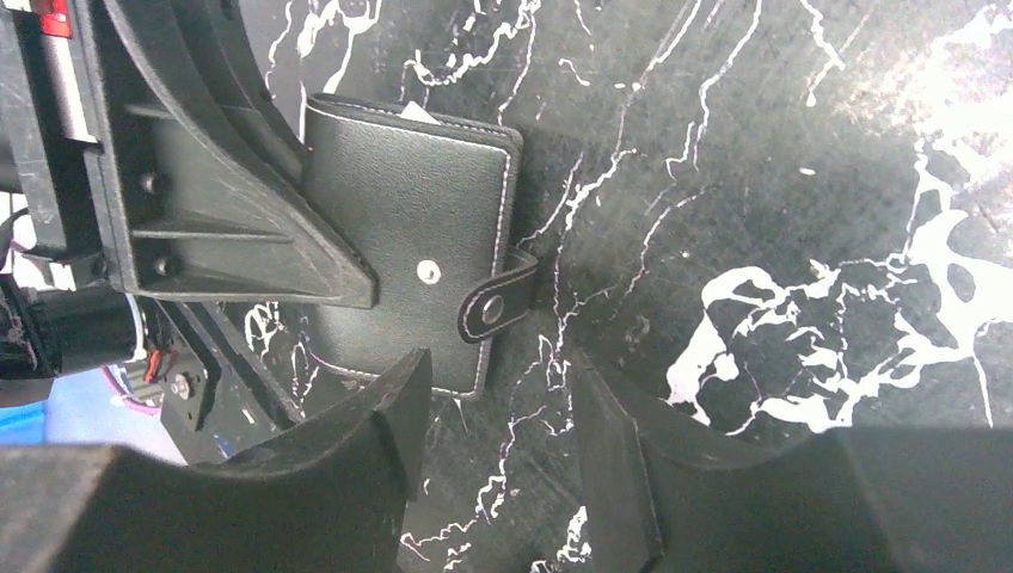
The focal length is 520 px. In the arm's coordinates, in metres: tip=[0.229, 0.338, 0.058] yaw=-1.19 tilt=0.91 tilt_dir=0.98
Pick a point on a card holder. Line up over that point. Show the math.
Card holder: at (412, 184)
Going straight down, the gripper lands at: (572, 329)
Error right in the picture ≈ -0.036 m
Error up in the picture ≈ 0.050 m
Picture right, in the arm's axes = (cos(yaw), sin(yaw)) = (cos(-1.19), sin(-1.19)) = (0.372, -0.928)
Picture up, in the arm's axes = (-sin(yaw), cos(yaw)) = (0.928, 0.372)
Move = error right × picture right + error up × picture up = -0.036 × (0.372, -0.928) + 0.050 × (0.928, 0.372) = (0.033, 0.052) m
Goal = tip + move = (0.229, 0.338) + (0.033, 0.052) = (0.262, 0.390) m
Distance to move = √(0.033² + 0.052²) = 0.062 m
Lined up before the move (within 0.02 m)? 0.062 ≥ 0.02, so no
